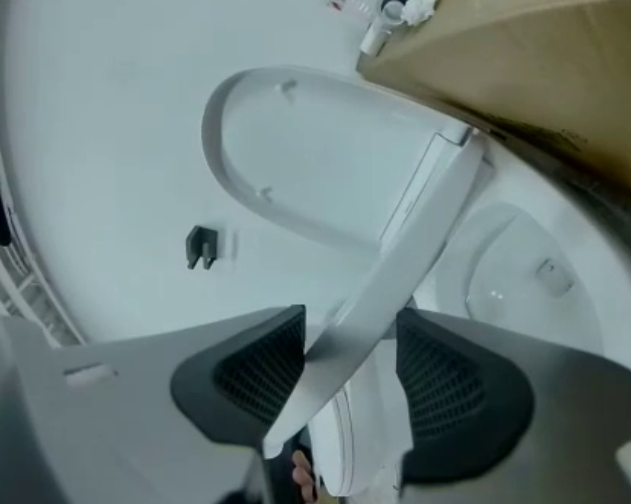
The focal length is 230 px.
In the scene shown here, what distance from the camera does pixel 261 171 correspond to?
52.0cm

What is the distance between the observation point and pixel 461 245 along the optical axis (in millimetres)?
382

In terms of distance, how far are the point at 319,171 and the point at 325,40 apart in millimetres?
403

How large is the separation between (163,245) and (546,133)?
1.308 m

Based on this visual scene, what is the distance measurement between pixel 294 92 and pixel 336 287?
91.2cm

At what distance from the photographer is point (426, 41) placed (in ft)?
0.480

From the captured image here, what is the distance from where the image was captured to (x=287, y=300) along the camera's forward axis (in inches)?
47.94

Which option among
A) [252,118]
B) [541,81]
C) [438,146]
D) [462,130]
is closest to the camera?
[541,81]

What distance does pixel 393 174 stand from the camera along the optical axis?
17.77 inches

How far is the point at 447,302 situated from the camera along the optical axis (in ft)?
1.401

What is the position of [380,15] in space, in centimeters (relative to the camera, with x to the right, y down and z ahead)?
(8.1, -33.7, 21.3)

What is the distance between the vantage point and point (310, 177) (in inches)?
19.82

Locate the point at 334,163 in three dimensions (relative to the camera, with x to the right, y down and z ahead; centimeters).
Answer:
(3.8, -18.9, 46.8)

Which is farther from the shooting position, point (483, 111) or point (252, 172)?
point (252, 172)

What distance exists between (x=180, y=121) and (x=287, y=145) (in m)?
0.477

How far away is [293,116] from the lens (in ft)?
1.360

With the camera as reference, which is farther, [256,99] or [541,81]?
[256,99]

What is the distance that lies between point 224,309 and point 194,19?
129.8 centimetres

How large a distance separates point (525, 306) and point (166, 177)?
1183mm

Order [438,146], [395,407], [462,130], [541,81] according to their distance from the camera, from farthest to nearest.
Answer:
[395,407]
[438,146]
[462,130]
[541,81]

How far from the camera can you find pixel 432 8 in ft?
0.441

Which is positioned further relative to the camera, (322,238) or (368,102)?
(322,238)

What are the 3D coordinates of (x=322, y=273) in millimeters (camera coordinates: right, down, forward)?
(30, 99, 1079)
